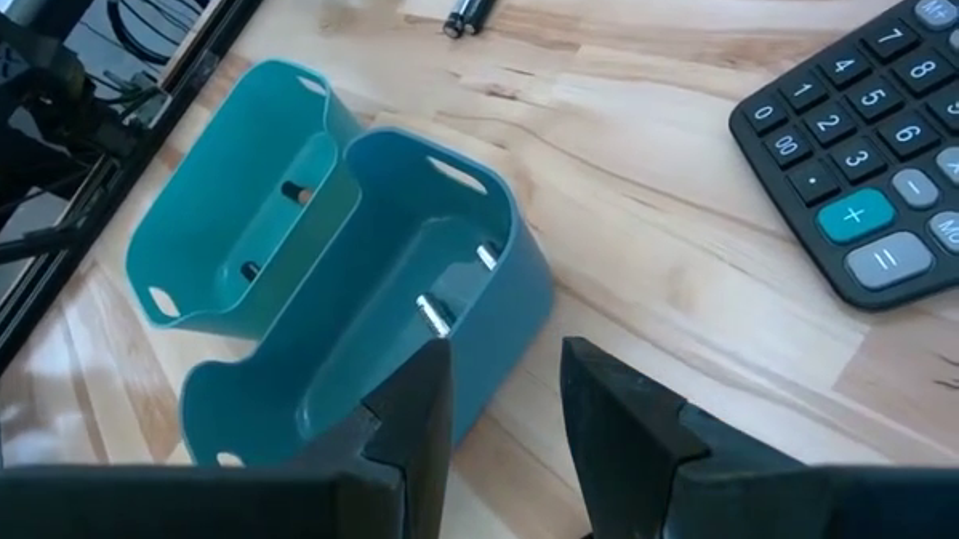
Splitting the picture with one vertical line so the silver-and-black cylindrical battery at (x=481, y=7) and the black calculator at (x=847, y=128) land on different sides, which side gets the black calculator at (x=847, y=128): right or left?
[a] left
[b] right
[b] right
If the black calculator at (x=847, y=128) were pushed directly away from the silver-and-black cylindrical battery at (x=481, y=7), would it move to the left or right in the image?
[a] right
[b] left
[a] right
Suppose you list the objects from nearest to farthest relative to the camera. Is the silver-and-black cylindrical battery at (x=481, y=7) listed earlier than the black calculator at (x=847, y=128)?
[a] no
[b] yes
[a] no
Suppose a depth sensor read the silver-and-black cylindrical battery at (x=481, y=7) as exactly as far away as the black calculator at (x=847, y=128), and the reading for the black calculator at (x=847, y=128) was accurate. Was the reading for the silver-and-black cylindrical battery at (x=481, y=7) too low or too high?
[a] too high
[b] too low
[b] too low
